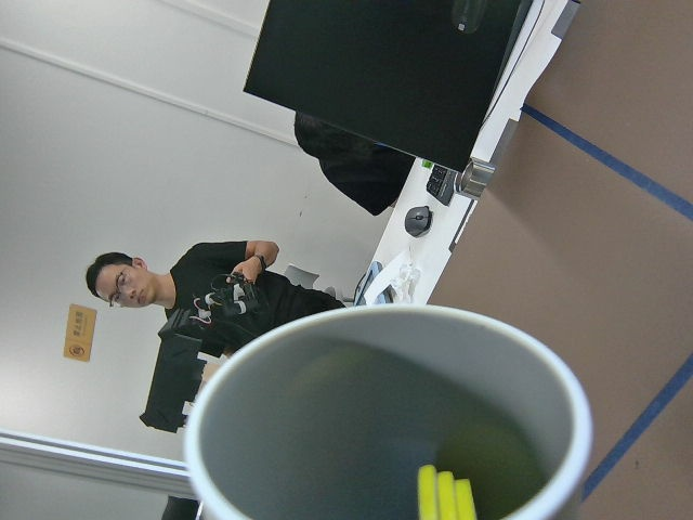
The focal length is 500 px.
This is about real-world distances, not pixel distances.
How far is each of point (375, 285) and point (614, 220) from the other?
2.884 feet

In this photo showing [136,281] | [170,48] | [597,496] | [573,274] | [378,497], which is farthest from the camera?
[170,48]

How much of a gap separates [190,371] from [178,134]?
1384 mm

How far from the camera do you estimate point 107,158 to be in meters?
2.493

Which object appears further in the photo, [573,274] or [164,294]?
[164,294]

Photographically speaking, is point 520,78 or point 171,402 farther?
point 171,402

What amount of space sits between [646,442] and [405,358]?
0.978 ft

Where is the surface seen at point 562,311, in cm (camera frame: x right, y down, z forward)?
(20.2, 5.0, 47.1)

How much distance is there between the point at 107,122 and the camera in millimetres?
2433

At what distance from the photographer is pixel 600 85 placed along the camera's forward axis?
0.510 m

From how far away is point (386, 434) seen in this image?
14.7 centimetres

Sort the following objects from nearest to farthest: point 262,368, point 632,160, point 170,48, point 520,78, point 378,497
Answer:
point 262,368
point 378,497
point 632,160
point 520,78
point 170,48

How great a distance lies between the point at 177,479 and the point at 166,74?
2.019 metres

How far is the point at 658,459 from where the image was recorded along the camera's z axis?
1.100 ft

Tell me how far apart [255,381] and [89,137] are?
2.709 meters

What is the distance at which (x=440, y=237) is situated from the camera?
3.460 ft

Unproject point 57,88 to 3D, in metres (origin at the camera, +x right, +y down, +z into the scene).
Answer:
(-1.368, -0.802, 2.355)

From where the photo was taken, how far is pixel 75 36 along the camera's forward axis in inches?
89.39

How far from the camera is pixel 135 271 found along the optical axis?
1842mm

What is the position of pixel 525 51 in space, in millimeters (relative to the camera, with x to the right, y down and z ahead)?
(329, -383, 926)

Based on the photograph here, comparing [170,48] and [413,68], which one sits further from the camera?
[170,48]

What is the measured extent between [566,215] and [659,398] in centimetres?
21.2

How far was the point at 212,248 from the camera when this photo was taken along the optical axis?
1956mm
